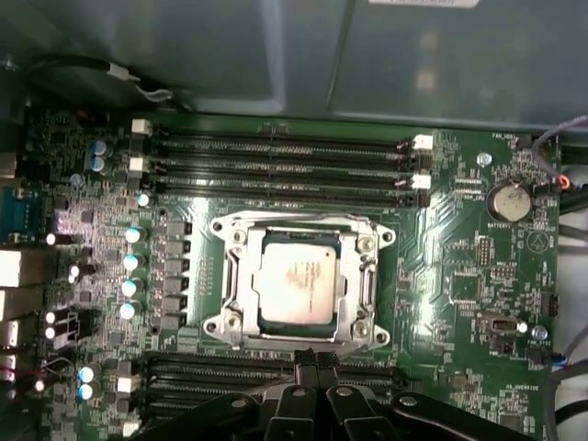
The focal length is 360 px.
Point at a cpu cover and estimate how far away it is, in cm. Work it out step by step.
Position in the image: (241, 272)
Edges: (223, 277), (375, 286)
Span in the image = sqrt((375 - 223)**2 + (286 - 277)**2) = 152 px
Actual span ~ 8.2 cm
Distance = focal length * actual span / span in the image = 360 * 8.2 / 152 = 19.4 cm
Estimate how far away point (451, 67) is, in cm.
13.8
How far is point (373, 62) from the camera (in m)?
0.139
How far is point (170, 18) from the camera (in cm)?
12.3
